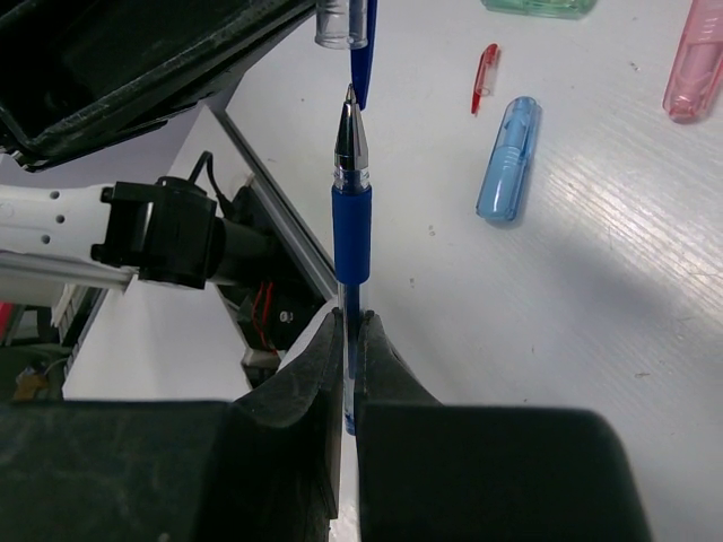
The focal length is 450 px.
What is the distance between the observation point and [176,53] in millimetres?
90

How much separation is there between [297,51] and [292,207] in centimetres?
18.8

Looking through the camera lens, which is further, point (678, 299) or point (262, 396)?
point (678, 299)

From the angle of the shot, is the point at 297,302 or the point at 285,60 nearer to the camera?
the point at 297,302

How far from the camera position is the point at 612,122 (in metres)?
0.259

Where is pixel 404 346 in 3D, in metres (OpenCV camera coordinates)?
(0.025, 0.058, 0.329)

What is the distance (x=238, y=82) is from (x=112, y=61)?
1.774ft

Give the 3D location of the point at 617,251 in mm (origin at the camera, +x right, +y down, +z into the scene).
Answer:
(137, -9, 245)

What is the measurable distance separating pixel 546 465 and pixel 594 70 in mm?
303

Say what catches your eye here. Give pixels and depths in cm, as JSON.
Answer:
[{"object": "thin blue pen", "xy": [350, 215], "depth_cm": 11.6}]

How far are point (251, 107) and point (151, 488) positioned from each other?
57.2 centimetres

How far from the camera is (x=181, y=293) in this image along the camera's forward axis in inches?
22.71

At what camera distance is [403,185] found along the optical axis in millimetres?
357

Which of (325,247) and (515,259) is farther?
(325,247)

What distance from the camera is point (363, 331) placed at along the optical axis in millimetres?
126

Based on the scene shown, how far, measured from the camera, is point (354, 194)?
112mm

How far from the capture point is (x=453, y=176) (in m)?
0.326

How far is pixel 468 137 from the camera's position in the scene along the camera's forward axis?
32.4 cm
